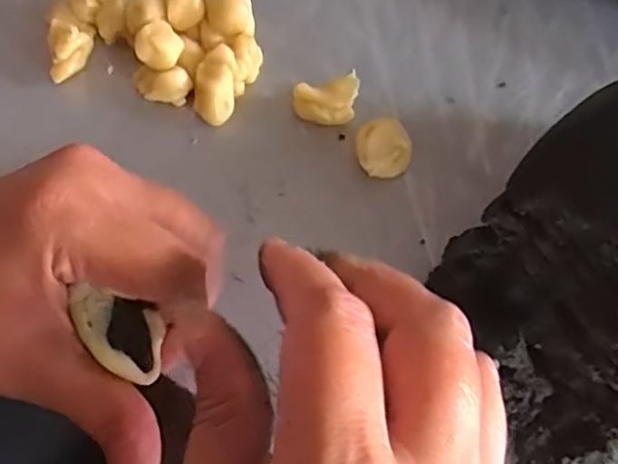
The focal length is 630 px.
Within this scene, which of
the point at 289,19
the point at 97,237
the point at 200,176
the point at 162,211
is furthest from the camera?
the point at 289,19

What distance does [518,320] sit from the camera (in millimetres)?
246

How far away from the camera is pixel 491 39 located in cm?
32.8

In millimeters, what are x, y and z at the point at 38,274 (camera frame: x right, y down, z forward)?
(-83, 13, 194)

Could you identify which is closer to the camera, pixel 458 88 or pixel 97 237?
pixel 97 237

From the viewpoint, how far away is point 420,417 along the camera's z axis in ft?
0.480

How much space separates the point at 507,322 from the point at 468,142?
0.101 meters

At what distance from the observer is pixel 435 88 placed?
0.319m

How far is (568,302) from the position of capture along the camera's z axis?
8.82 inches

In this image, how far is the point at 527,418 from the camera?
0.252 meters

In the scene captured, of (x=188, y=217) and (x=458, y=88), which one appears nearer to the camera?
(x=188, y=217)

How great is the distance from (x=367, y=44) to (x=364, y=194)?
0.086m

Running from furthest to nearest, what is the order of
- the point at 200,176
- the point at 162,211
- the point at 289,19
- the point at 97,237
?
the point at 289,19 → the point at 200,176 → the point at 162,211 → the point at 97,237

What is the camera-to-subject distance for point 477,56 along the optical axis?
1.065ft

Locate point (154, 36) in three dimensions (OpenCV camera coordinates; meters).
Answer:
(-0.072, -0.091, 0.293)

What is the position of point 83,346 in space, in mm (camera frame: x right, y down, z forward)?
(-77, 39, 217)

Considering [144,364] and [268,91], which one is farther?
[268,91]

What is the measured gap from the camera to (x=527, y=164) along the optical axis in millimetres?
220

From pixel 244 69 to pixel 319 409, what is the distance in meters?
0.207

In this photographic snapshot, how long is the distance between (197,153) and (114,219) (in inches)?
4.27

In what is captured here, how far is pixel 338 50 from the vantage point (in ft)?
1.076

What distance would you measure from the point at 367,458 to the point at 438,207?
0.598 ft

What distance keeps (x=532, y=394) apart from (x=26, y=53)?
28.4 cm
